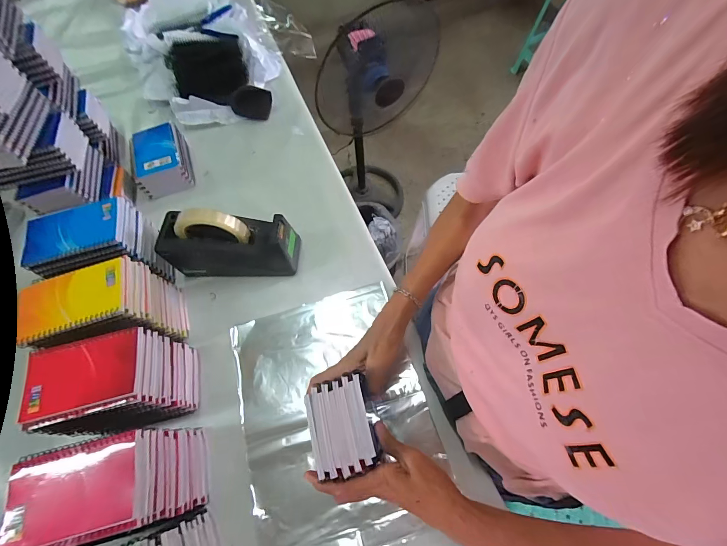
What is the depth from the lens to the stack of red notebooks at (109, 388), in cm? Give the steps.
Opposite edges: (20, 401), (199, 366)
True size across the view ≈ 24.0 cm
Size in pixels = √((199 − 20)² + (401 − 366)²) = 182 px
Focal length ≈ 330 px
Distance = focal length × true size / size in pixels = 330 × 24.0 / 182 = 43.5 cm
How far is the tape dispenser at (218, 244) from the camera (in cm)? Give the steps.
Opposite edges: (155, 243), (301, 243)
True size across the view ≈ 23.6 cm
Size in pixels = 301 − 155 = 146 px
Distance = focal length × true size / size in pixels = 330 × 23.6 / 146 = 53.3 cm
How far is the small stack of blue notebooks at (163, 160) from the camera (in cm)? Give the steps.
Opposite edges: (150, 127), (170, 195)
True size across the view ≈ 14.1 cm
Size in pixels = √((170 − 150)² + (195 − 127)²) = 71 px
Distance = focal length × true size / size in pixels = 330 × 14.1 / 71 = 65.5 cm
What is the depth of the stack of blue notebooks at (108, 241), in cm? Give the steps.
Opposite edges: (22, 267), (177, 271)
True size across the view ≈ 24.4 cm
Size in pixels = √((177 − 22)² + (271 − 267)²) = 155 px
Distance = focal length × true size / size in pixels = 330 × 24.4 / 155 = 51.9 cm
